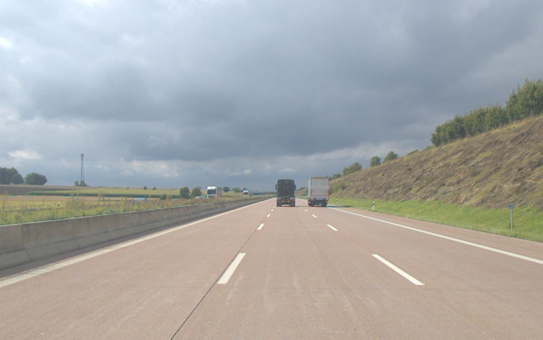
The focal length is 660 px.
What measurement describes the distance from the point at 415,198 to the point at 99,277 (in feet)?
208

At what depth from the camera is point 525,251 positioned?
18.5m

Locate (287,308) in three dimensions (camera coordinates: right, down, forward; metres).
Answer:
(0.22, 1.79, 8.99)

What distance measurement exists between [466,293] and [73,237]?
462 inches

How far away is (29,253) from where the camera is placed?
15.0 m

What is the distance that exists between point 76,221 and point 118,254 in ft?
8.13

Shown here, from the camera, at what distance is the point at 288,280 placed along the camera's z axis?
1186cm

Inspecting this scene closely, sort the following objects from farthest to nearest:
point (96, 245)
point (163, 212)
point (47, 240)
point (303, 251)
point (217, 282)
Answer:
point (163, 212) > point (96, 245) > point (303, 251) > point (47, 240) > point (217, 282)

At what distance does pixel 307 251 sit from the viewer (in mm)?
18066

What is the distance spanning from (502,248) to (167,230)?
1371 cm

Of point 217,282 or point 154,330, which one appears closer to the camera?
point 154,330

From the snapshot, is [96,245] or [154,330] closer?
[154,330]

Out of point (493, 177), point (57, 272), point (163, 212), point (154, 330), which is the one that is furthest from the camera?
point (493, 177)

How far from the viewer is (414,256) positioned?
54.7ft

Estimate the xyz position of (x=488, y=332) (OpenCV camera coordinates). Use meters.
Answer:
(2.47, 1.76, 7.40)

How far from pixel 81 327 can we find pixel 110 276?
479 cm

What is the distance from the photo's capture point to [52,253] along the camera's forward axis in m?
16.4

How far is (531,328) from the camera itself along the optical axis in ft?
25.1

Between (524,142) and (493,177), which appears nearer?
(493,177)

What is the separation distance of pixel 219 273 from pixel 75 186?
7.91m

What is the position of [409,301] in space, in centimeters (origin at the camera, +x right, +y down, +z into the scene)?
(203, 184, 967)

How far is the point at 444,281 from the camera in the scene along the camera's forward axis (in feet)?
39.1

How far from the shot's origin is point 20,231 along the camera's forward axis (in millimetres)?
14860
